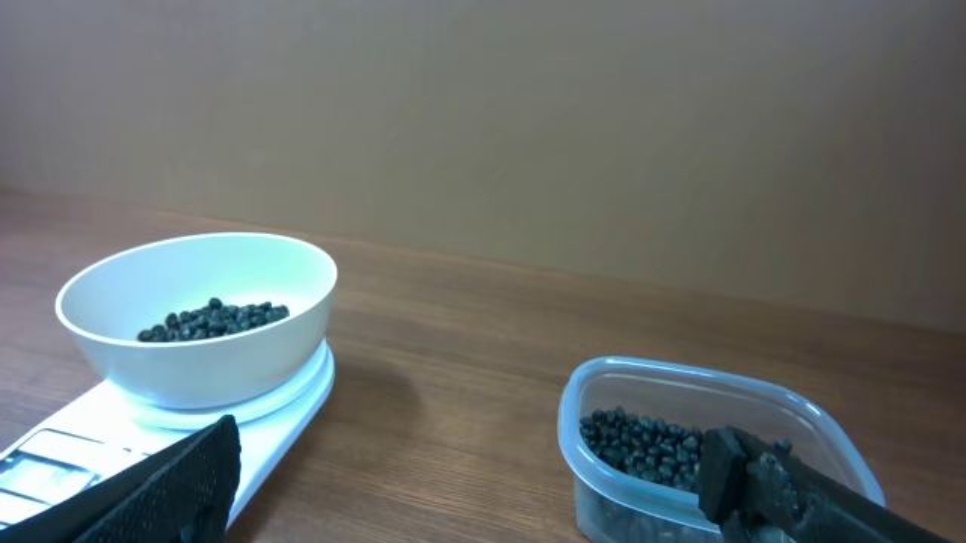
Tell me the distance between the camera and the white bowl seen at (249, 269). Answer: about 0.407 m
Tell me the distance between the camera and the scale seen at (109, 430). Answer: about 0.306 m
What left-right shift would put the TCP in line with the white bowl? Answer: left by 0.193 m
left/right distance from the fingertips to the scale Answer: left by 0.234 m
